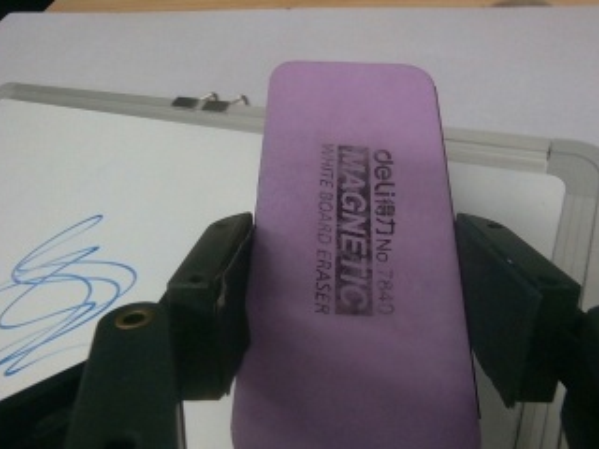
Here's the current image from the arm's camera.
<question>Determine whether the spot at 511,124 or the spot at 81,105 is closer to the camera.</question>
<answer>the spot at 511,124</answer>
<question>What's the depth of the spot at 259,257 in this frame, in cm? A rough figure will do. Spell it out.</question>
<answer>nine centimetres</answer>
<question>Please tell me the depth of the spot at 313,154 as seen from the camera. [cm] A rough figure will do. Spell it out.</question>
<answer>ten centimetres</answer>
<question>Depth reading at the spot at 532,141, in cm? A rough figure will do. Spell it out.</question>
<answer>sixteen centimetres</answer>
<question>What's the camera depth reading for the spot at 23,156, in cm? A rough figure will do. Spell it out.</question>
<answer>twenty-nine centimetres</answer>
